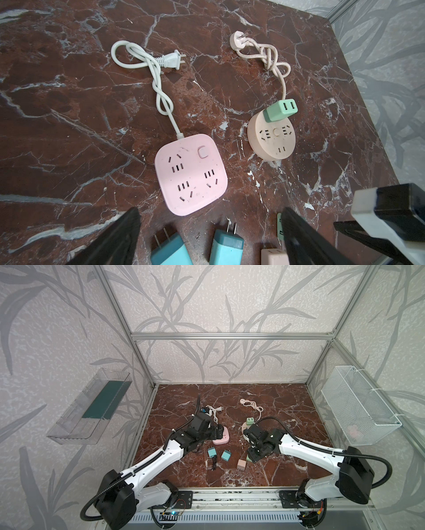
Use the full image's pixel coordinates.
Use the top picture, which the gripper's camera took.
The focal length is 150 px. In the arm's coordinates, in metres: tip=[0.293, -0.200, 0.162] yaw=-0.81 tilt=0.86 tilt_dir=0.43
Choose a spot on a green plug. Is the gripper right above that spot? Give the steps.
Green plug: at (280, 110)
Spot straight below the gripper: (177, 202)
Error right in the image ≈ 0.160 m
Error up in the image ≈ 0.136 m
Image right, in the arm's axes = (cos(yaw), sin(yaw)) = (cos(-0.81), sin(-0.81)) = (0.689, -0.724)
Image up, in the arm's axes = (-sin(yaw), cos(yaw)) = (0.724, 0.689)
Move = error right × image right + error up × image up = 0.160 × (0.689, -0.724) + 0.136 × (0.724, 0.689) = (0.209, -0.022) m
Target = tip + move = (0.293, -0.200) + (0.209, -0.022) = (0.502, -0.222) m
Distance to move = √(0.209² + (-0.022)²) = 0.210 m
Lined up (within 0.02 m)? 0.210 ≥ 0.02, so no
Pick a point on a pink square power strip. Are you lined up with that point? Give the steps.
Pink square power strip: at (191, 174)
Spot straight below the gripper: (177, 202)
Error right in the image ≈ 0.016 m
Error up in the image ≈ 0.034 m
Image right, in the arm's axes = (cos(yaw), sin(yaw)) = (cos(-0.81), sin(-0.81)) = (0.689, -0.724)
Image up, in the arm's axes = (-sin(yaw), cos(yaw)) = (0.724, 0.689)
Move = error right × image right + error up × image up = 0.016 × (0.689, -0.724) + 0.034 × (0.724, 0.689) = (0.036, 0.012) m
Target = tip + move = (0.293, -0.200) + (0.036, 0.012) = (0.329, -0.188) m
Distance to move = √(0.036² + 0.012²) = 0.038 m
Lined up (within 0.02 m)? 0.038 ≥ 0.02, so no
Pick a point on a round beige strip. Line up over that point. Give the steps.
Round beige strip: at (271, 137)
Spot straight below the gripper: (177, 202)
Error right in the image ≈ 0.173 m
Error up in the image ≈ 0.103 m
Image right, in the arm's axes = (cos(yaw), sin(yaw)) = (cos(-0.81), sin(-0.81)) = (0.689, -0.724)
Image up, in the arm's axes = (-sin(yaw), cos(yaw)) = (0.724, 0.689)
Move = error right × image right + error up × image up = 0.173 × (0.689, -0.724) + 0.103 × (0.724, 0.689) = (0.194, -0.054) m
Target = tip + move = (0.293, -0.200) + (0.194, -0.054) = (0.487, -0.254) m
Distance to move = √(0.194² + (-0.054)²) = 0.201 m
Lined up already (within 0.02 m)? 0.201 ≥ 0.02, so no
